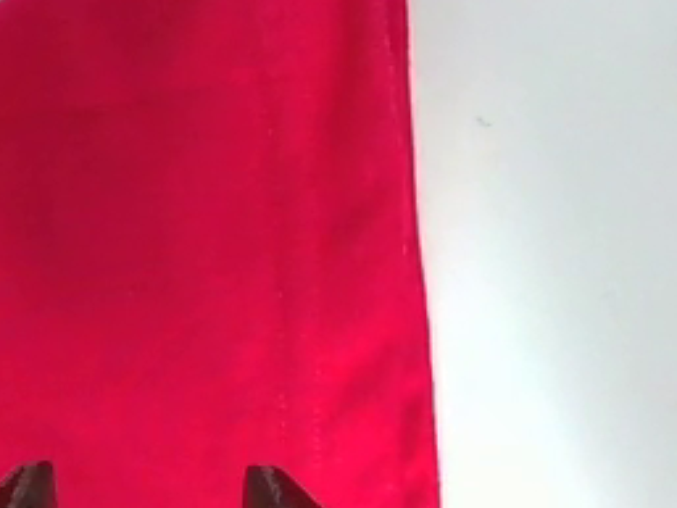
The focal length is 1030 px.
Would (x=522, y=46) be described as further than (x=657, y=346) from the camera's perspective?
No

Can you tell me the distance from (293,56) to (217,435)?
0.07 meters

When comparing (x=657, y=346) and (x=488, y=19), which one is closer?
(x=488, y=19)

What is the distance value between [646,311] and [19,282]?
10.7 cm

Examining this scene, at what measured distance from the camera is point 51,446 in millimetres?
186

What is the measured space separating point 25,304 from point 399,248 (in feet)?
0.21

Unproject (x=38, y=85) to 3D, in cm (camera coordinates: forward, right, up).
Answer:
(16.1, -4.7, 2.7)

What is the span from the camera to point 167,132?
6.51 inches

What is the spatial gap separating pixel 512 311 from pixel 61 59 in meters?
0.09

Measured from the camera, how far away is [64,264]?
0.17m

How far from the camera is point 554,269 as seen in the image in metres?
0.18

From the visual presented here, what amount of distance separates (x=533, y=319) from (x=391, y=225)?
3.1 cm

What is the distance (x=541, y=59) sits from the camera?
0.17 m

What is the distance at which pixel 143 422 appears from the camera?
18.5 centimetres

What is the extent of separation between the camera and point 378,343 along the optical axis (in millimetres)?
182

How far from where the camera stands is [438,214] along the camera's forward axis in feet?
0.57

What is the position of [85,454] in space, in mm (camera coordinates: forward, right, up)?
(187, -47, -37)

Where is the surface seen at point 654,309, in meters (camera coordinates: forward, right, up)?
(0.185, 0.052, -0.010)

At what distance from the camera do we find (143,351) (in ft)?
0.59

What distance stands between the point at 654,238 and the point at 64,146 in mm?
97
